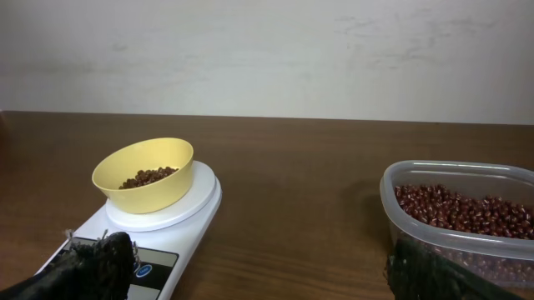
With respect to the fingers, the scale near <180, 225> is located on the left.
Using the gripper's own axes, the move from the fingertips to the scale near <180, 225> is 10.0 cm left, 14.1 cm down and 17.9 cm forward.
